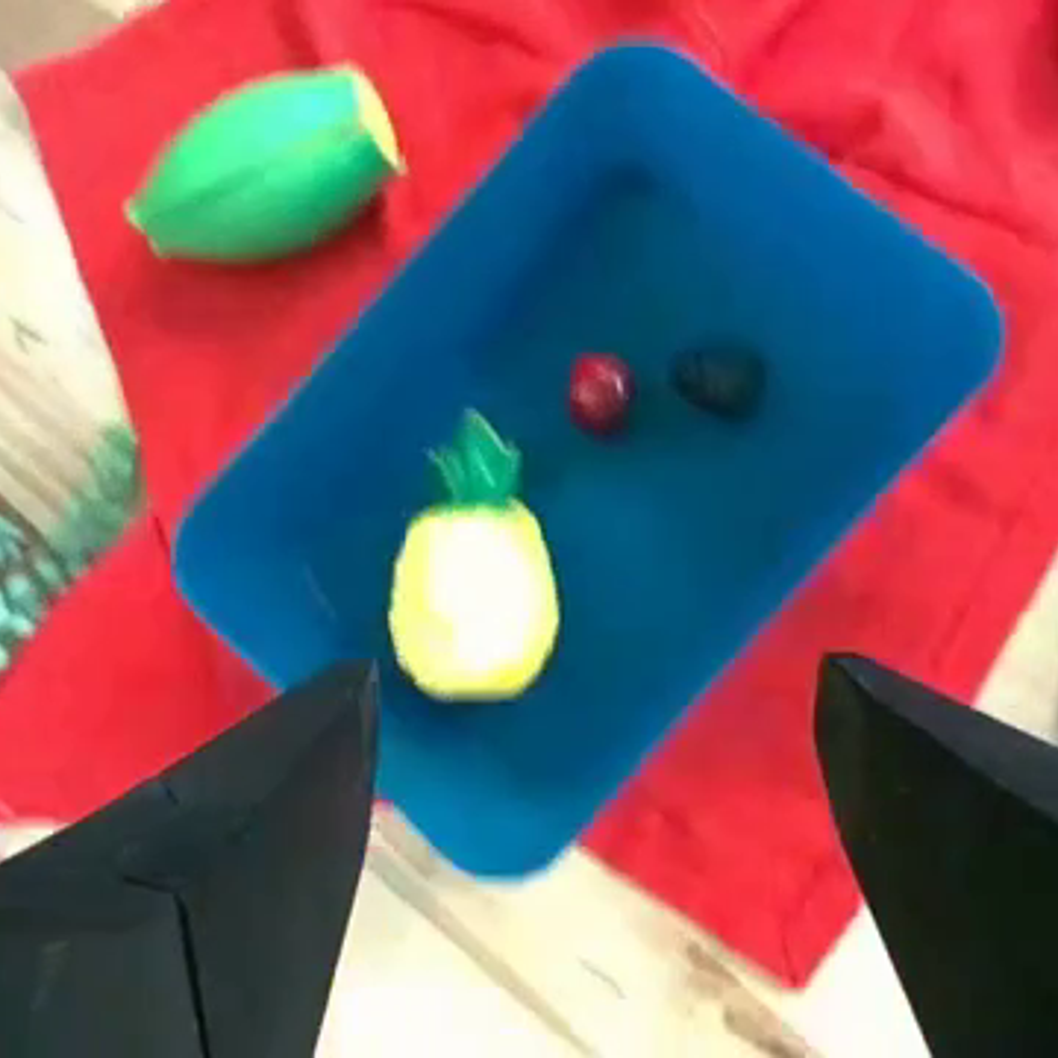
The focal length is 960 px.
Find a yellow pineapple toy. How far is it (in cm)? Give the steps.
Location: (477, 592)
Edge pixels: (474, 412), (474, 700)
Size in pixels = 700 - 412 = 288 px
True size ~ 8.1 cm
Distance from the camera = focal length * true size / size in pixels = 960 * 8.1 / 288 = 27.0 cm
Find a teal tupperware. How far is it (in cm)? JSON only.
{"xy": [824, 268], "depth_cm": 26.3}
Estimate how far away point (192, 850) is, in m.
0.063
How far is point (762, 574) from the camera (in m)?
0.279
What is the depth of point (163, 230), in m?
0.299
